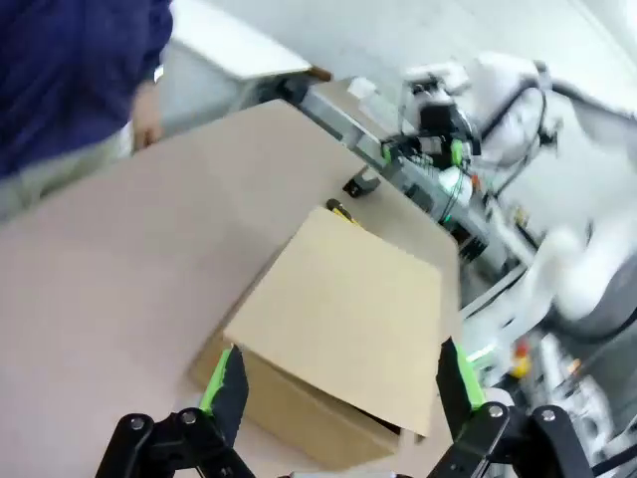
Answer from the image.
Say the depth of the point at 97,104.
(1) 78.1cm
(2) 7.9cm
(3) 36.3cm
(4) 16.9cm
3
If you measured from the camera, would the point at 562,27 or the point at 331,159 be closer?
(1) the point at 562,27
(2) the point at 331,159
2
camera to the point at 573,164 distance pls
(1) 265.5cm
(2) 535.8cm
1
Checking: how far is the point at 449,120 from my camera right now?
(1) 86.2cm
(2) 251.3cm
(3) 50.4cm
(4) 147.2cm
3
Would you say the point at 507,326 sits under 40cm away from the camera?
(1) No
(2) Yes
1
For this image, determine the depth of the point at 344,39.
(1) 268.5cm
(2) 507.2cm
1
